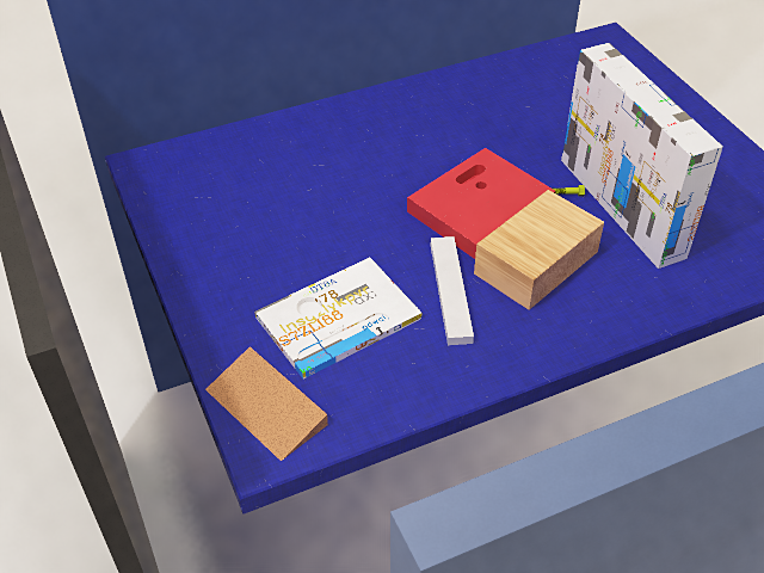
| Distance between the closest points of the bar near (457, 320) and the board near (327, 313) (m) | 0.023 |
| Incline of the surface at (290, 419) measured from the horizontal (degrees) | 16 |
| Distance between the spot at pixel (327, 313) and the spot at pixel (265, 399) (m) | 0.128 |
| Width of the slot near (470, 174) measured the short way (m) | 0.016 |
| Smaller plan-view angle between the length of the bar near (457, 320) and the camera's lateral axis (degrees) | 85 |
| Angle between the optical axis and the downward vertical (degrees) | 43 |
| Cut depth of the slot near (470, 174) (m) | 0.017 |
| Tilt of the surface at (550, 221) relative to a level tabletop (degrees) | 0 |
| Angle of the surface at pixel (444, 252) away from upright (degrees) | 90 |
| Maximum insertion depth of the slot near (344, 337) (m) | 0.003 |
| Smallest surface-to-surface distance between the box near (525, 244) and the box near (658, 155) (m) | 0.048 |
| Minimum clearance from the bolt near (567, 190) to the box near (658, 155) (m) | 0.006 |
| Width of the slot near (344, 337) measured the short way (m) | 0.020 |
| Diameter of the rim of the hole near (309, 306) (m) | 0.028 |
